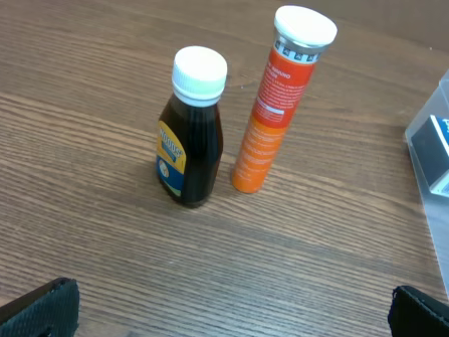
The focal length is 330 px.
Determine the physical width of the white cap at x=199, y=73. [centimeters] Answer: 2.8 centimeters.
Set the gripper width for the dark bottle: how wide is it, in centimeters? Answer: 4.0 centimeters.
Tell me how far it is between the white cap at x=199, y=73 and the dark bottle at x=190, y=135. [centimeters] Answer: 4.0 centimeters.
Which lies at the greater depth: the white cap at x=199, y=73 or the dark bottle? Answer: The dark bottle.
